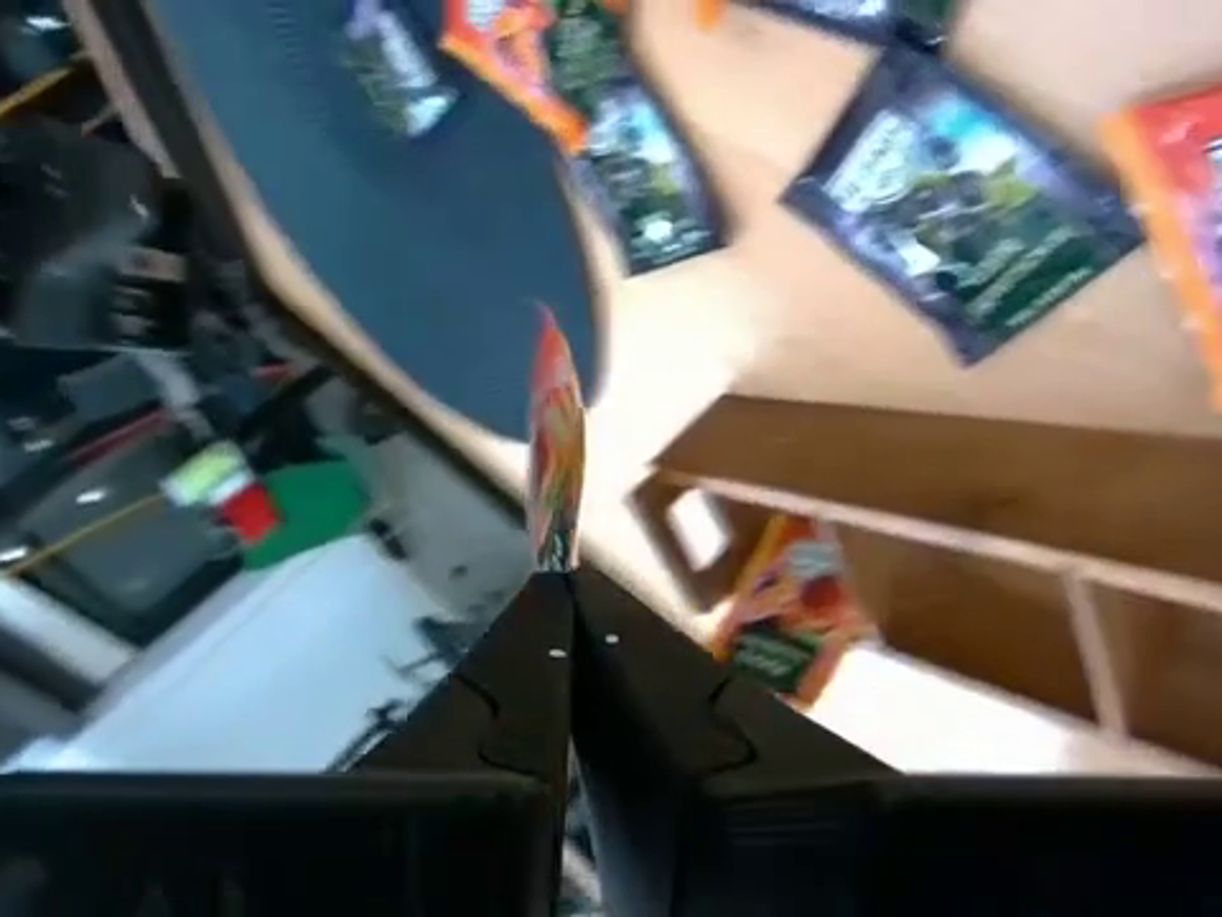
Looking through the camera, which side of the dark sachet near <943, 192> does the orange sachet near <1205, 149> not sit on, right or left?
Left.
To find the dark sachet near <943, 192> in a copy of this photo flipped top-to-bottom, should you look on the right or left?
Right.
